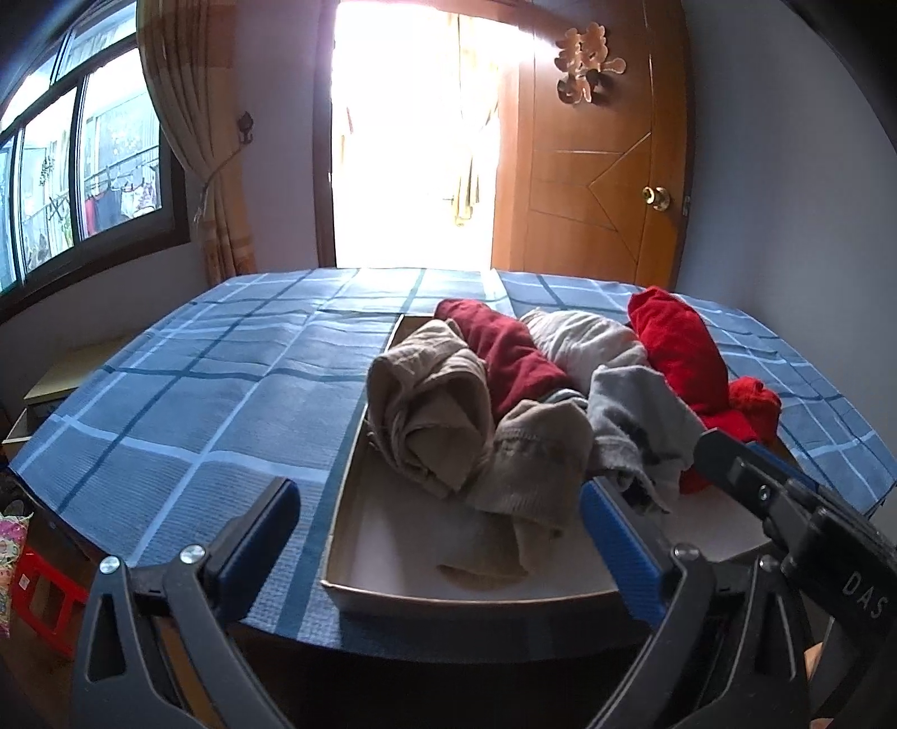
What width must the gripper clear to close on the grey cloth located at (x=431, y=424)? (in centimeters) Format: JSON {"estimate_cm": 6.3}
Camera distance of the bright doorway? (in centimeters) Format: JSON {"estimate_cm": 215.8}
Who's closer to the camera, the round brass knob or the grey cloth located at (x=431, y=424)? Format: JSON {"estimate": "grey cloth"}
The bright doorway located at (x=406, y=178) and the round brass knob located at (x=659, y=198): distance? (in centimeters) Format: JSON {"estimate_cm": 198.7}
